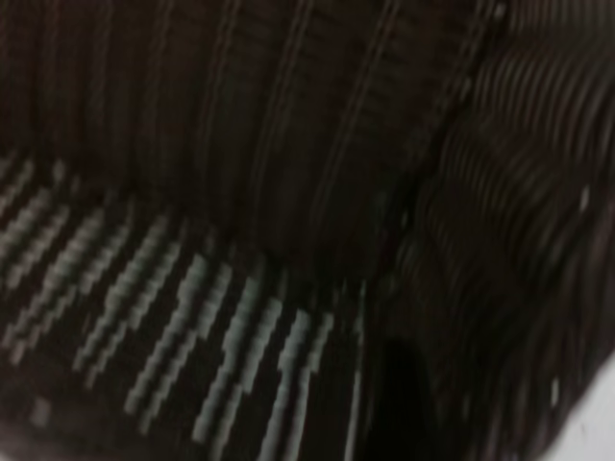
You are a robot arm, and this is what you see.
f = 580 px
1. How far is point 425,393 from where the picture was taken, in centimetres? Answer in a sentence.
Point 425,393 sits 10.2 centimeters from the camera.
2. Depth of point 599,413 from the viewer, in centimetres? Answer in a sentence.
From the viewpoint of this photo, point 599,413 is 21.5 centimeters away.
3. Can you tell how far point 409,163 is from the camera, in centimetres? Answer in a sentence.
Point 409,163 sits 20.1 centimeters from the camera.
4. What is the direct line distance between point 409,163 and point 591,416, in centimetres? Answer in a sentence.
As the crow flies, point 409,163 to point 591,416 is 11.5 centimeters.
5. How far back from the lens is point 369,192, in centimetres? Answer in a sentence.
Seen from the camera, point 369,192 lies at a depth of 21.0 centimeters.
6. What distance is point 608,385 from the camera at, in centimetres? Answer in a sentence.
In camera coordinates, point 608,385 has a depth of 21.0 centimeters.
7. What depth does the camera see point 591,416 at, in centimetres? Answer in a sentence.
The camera sees point 591,416 at a depth of 21.6 centimeters.
